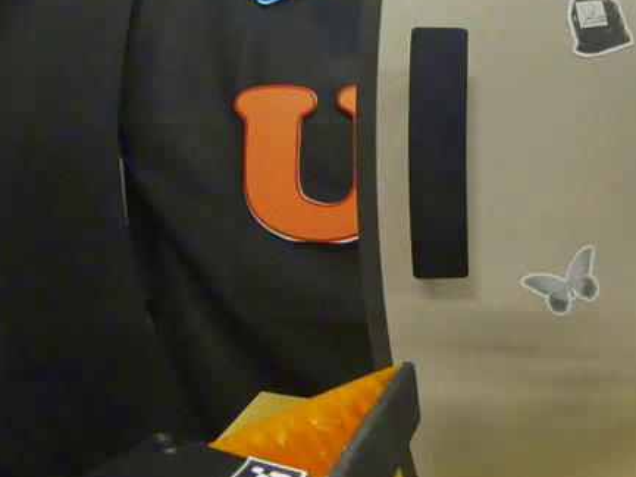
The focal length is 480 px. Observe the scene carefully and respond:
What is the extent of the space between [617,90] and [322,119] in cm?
58.8

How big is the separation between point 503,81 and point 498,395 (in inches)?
9.31

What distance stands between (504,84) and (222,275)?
75.7 centimetres

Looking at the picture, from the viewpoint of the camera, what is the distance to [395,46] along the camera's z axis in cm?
25.6

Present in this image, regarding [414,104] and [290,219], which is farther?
[290,219]

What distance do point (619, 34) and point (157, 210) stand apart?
0.885 meters

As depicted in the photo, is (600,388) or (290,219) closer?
(600,388)

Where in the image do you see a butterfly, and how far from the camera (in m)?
(563, 288), 0.261 m

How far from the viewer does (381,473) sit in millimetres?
115

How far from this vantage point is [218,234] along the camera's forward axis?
0.893m

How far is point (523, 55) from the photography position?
0.784ft

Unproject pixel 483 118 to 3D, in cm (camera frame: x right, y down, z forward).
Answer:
(9.5, -8.0, 25.3)

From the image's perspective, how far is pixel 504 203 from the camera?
0.259m

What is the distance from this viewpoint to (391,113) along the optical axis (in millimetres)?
264

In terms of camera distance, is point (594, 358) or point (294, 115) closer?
point (594, 358)

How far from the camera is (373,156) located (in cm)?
27.2

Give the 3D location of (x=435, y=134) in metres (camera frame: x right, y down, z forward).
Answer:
(0.065, -0.067, 0.252)

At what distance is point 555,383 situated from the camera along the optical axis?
0.917 feet
